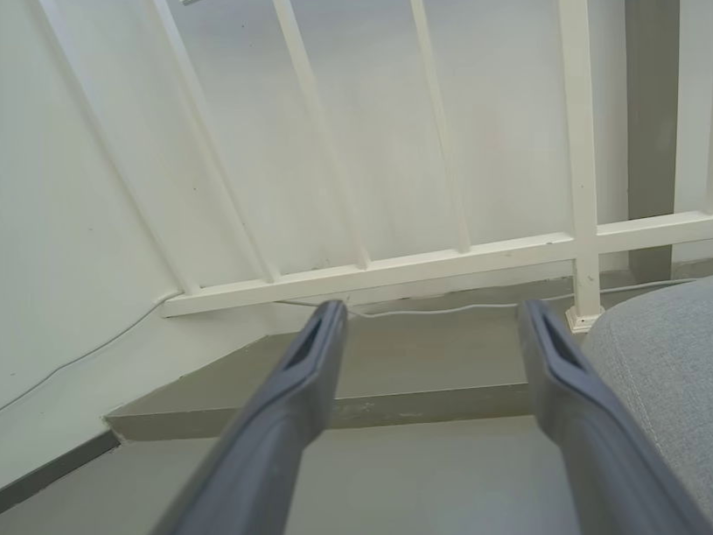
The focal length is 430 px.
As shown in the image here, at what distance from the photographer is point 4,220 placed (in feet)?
2.654

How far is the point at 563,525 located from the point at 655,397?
344 millimetres

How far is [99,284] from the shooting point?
35.44 inches

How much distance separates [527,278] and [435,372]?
33.9cm

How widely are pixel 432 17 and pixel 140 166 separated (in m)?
0.602

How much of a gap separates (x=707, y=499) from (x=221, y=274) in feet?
3.073

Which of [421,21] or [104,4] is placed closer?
[421,21]

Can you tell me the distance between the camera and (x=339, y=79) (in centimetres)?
82.5

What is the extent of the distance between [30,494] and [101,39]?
899 mm

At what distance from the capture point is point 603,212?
0.879 m

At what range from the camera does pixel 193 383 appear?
982mm

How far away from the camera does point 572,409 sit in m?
0.072

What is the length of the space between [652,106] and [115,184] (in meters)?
1.011

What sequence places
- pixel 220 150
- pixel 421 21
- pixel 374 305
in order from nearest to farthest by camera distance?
pixel 421 21 < pixel 220 150 < pixel 374 305

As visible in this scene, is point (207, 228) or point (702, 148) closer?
point (702, 148)

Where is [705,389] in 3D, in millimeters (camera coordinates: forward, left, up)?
(253, -234, -82)

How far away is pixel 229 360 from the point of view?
1030mm

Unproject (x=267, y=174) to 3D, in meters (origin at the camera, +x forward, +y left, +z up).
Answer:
(0.966, 0.189, 0.201)

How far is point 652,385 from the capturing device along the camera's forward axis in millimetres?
285

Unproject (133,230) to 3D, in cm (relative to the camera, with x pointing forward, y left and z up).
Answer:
(90.5, 43.6, 7.2)

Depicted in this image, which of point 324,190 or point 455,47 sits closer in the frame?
point 455,47

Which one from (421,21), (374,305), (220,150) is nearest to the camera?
(421,21)

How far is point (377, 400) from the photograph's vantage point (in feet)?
2.478
